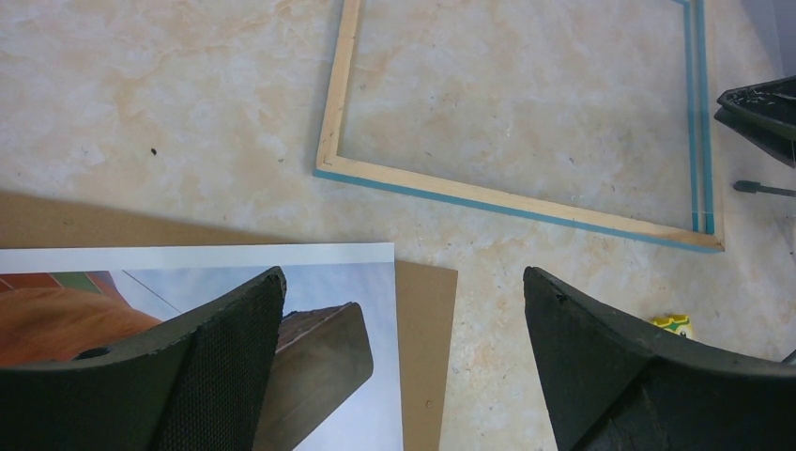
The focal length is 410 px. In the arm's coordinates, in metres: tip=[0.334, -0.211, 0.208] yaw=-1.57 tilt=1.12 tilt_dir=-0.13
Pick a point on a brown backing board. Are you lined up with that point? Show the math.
Brown backing board: at (42, 223)
Where the gripper would land if lowered straight down: (340, 302)
Error right in the picture ≈ -0.207 m
Error up in the picture ≈ 0.048 m
Picture right, in the arm's axes = (cos(yaw), sin(yaw)) = (cos(-1.57), sin(-1.57)) = (0.001, -1.000)
Picture up, in the arm's axes = (-sin(yaw), cos(yaw)) = (1.000, 0.001)
Move = error right * picture right + error up * picture up = -0.207 * (0.001, -1.000) + 0.048 * (1.000, 0.001) = (0.048, 0.207) m
Goal = tip + move = (0.334, -0.211) + (0.048, 0.207) = (0.382, -0.004) m
Length of the move = sqrt(0.048^2 + 0.207^2) = 0.212 m
Lined up (within 0.02 m)? 0.212 >= 0.02, so no
